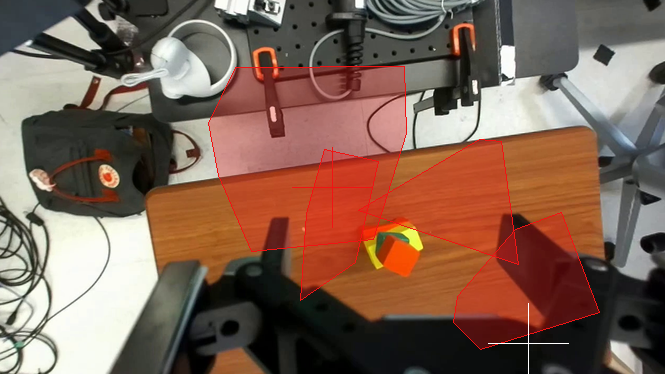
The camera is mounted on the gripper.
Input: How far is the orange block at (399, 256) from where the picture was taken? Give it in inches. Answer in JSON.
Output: {"answer_in": 17.0}
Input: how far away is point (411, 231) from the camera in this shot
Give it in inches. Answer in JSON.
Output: {"answer_in": 18.8}
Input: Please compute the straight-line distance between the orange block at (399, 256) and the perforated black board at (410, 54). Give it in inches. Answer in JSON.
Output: {"answer_in": 10.7}
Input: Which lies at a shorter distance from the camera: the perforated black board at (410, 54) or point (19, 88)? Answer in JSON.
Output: {"answer": "perforated black board at (410, 54)"}
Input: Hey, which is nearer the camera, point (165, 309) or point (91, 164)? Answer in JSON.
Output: {"answer": "point (165, 309)"}
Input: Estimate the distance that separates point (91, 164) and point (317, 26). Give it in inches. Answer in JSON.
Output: {"answer_in": 33.6}
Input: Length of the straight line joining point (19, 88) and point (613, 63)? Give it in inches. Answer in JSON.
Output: {"answer_in": 75.7}
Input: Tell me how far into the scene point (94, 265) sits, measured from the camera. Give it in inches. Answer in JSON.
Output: {"answer_in": 49.1}
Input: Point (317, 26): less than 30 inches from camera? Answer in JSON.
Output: {"answer": true}
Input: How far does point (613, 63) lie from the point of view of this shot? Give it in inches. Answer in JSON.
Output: {"answer_in": 52.2}
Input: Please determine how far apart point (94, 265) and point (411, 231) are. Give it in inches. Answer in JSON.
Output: {"answer_in": 46.2}
